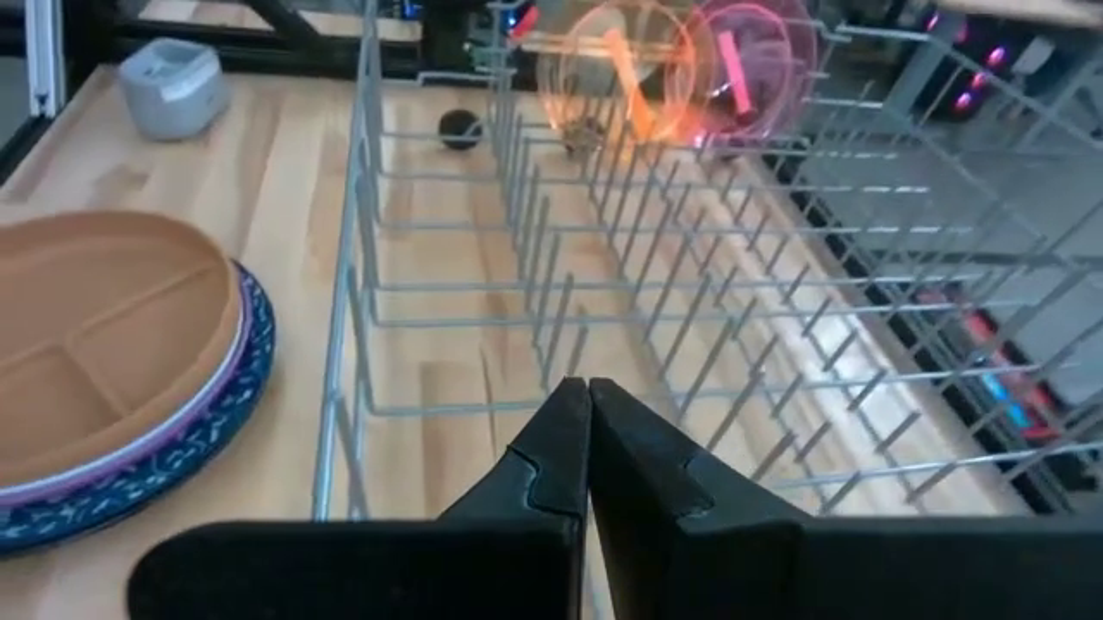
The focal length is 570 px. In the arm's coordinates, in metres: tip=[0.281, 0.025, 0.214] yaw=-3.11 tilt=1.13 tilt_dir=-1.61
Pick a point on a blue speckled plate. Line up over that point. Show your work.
Blue speckled plate: pixel (242, 372)
Spot straight below the gripper: below the image
Offset right in the image ≈ -0.163 m
Offset up in the image ≈ 0.134 m
Image right, in the arm's axes = (cos(yaw), sin(yaw)) = (cos(-3.11), sin(-3.11)) = (-1.000, -0.032)
Image up, in the arm's axes = (-sin(yaw), cos(yaw)) = (0.032, -1.000)
Move = offset right × image right + offset up × image up = -0.163 × (-1.000, -0.032) + 0.134 × (0.032, -1.000) = (0.167, -0.129) m
New position = tip + move = (0.281, 0.025) + (0.167, -0.129) = (0.448, -0.104) m
Length of the move = √(0.167² + (-0.129)²) = 0.211 m
Lined up to begin with (within 0.02 m)? 0.211 ≥ 0.02, so no
